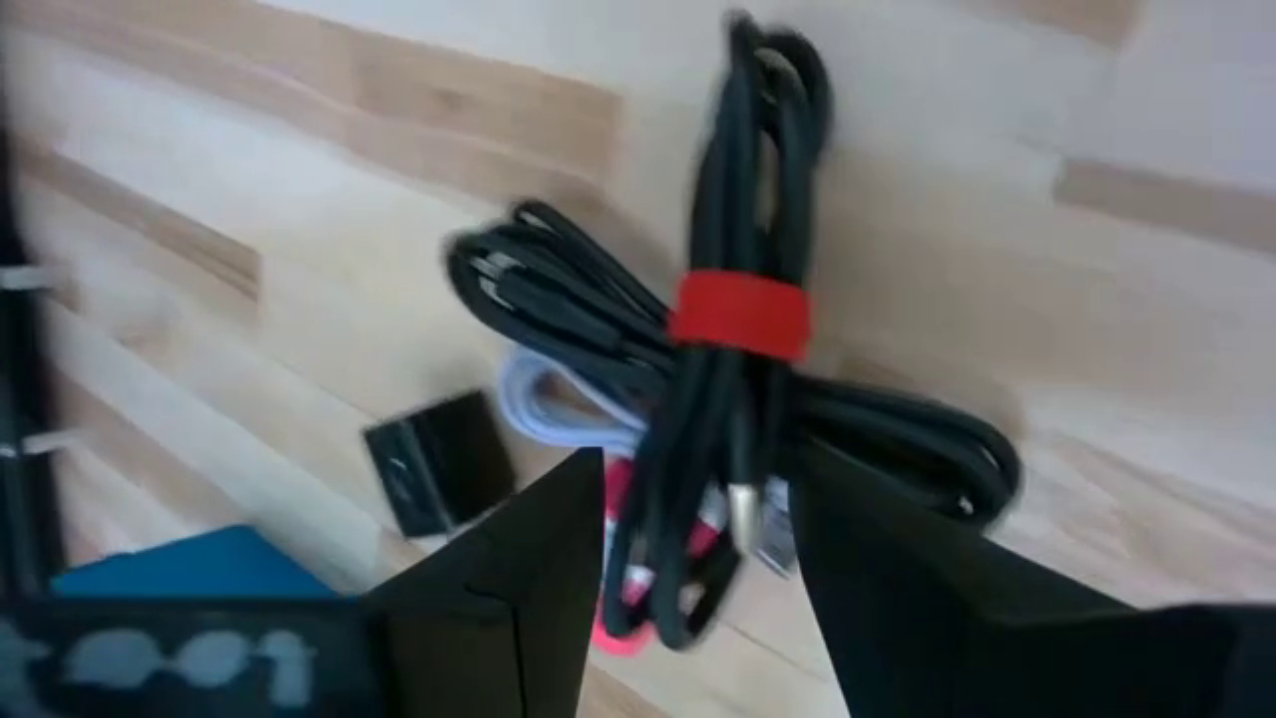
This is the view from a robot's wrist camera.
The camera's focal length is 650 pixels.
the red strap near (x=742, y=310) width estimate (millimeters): 14
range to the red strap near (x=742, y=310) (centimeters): 11.8
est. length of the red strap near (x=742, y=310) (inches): 1.0
